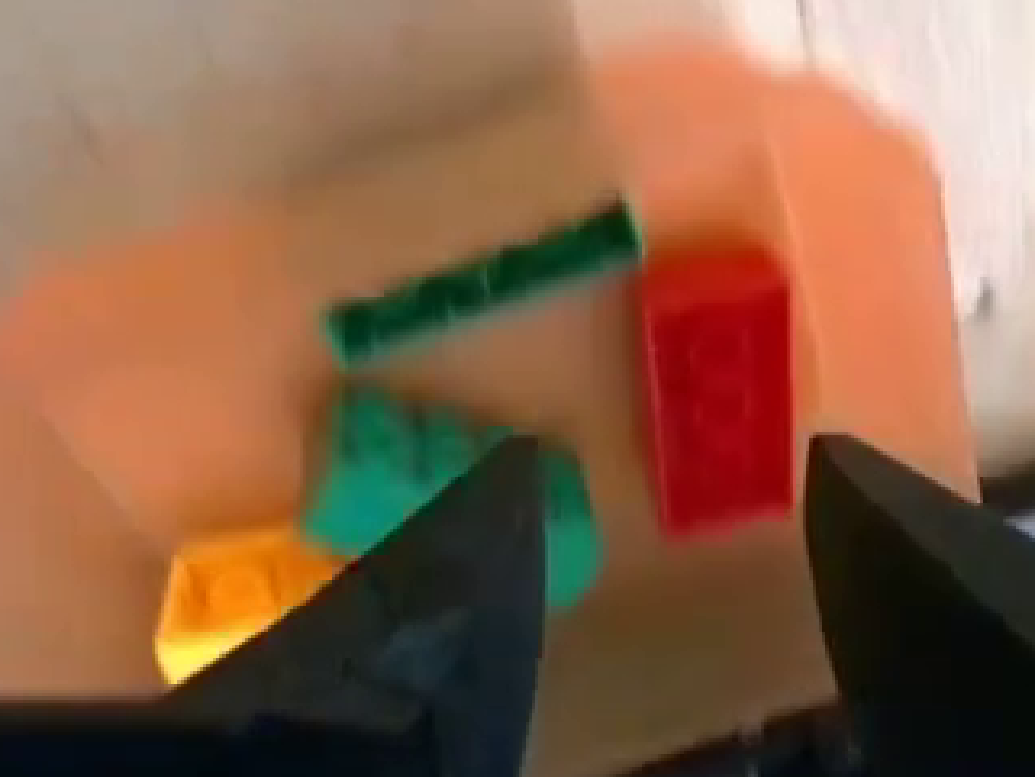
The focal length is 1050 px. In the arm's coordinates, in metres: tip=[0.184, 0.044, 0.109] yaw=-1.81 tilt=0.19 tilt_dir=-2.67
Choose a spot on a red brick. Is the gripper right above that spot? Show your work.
Red brick: at (717, 385)
Where the gripper would land: (569, 120)
Error right in the image ≈ 0.029 m
Error up in the image ≈ -0.052 m
Image right, in the arm's axes = (cos(yaw), sin(yaw)) = (cos(-1.81), sin(-1.81)) = (-0.237, -0.972)
Image up, in the arm's axes = (-sin(yaw), cos(yaw)) = (0.972, -0.237)
Move = error right · image right + error up · image up = 0.029 · (-0.237, -0.972) + (-0.052) · (0.972, -0.237) = (-0.057, -0.016) m
Target = tip + move = (0.184, 0.044) + (-0.057, -0.016) = (0.127, 0.028) m
Length of the move = √((-0.057)² + (-0.016)²) = 0.059 m
Lined up (within 0.02 m)? 0.059 ≥ 0.02, so no
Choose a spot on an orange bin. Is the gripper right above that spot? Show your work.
Orange bin: at (849, 214)
Where the gripper would land: (569, 120)
Error right in the image ≈ 0.064 m
Error up in the image ≈ -0.026 m
Image right, in the arm's axes = (cos(yaw), sin(yaw)) = (cos(-1.81), sin(-1.81)) = (-0.237, -0.972)
Image up, in the arm's axes = (-sin(yaw), cos(yaw)) = (0.972, -0.237)
Move = error right · image right + error up · image up = 0.064 · (-0.237, -0.972) + (-0.026) · (0.972, -0.237) = (-0.040, -0.056) m
Target = tip + move = (0.184, 0.044) + (-0.040, -0.056) = (0.144, -0.012) m
Length of the move = √((-0.040)² + (-0.056)²) = 0.069 m
Lined up (within 0.02 m)? 0.069 ≥ 0.02, so no
